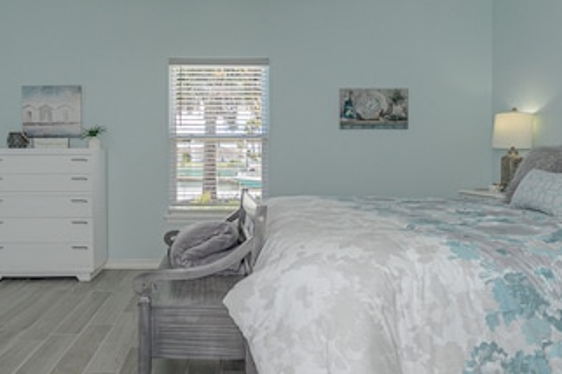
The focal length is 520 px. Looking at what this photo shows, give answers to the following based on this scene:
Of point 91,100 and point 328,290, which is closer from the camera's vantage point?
point 328,290

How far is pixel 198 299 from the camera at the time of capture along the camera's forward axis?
7.30ft

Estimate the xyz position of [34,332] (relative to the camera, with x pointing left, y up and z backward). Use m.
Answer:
(1.49, -0.87, -3.08)

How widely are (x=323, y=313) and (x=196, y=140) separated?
348 cm

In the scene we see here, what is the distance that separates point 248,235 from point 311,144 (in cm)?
246

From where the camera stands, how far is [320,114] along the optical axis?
497cm

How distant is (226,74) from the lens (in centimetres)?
489

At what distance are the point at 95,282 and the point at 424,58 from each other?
3622 mm

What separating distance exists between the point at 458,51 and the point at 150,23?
9.56 feet

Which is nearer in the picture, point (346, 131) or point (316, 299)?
point (316, 299)

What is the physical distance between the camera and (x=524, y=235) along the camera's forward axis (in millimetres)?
2076

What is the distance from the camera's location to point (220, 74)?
4881mm

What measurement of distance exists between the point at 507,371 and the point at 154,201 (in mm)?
3712

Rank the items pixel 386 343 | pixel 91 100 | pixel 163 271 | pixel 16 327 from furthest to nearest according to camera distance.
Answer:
1. pixel 91 100
2. pixel 16 327
3. pixel 163 271
4. pixel 386 343

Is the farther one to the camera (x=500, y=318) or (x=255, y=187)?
(x=255, y=187)

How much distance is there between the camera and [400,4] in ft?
16.2

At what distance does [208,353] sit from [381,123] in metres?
3.36

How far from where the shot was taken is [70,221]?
4344 millimetres

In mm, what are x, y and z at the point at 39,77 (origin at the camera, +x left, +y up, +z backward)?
(2277, 1027, -4694)

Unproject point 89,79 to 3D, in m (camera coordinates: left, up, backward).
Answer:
(1.80, 1.01, -4.73)

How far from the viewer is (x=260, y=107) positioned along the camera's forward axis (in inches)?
195

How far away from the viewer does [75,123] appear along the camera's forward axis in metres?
4.74

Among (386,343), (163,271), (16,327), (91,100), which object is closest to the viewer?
(386,343)
